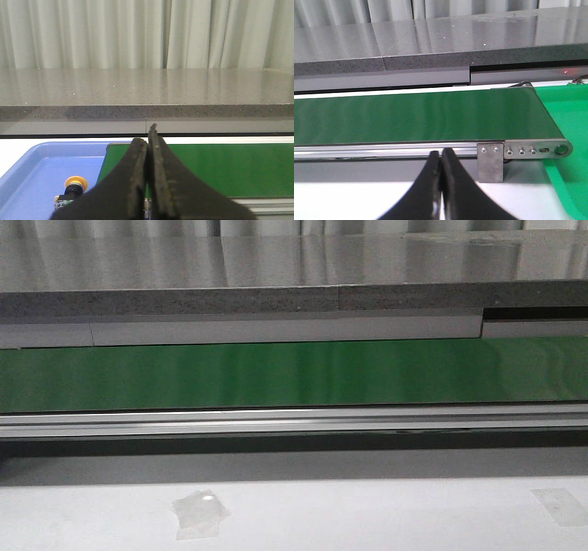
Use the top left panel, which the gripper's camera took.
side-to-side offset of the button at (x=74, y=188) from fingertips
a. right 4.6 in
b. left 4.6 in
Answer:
b.
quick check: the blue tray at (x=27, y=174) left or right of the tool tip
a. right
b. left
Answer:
b.
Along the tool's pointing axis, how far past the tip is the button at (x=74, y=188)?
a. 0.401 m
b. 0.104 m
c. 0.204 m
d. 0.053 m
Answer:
c.
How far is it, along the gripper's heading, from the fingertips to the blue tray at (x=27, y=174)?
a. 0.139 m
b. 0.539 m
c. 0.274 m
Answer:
c.
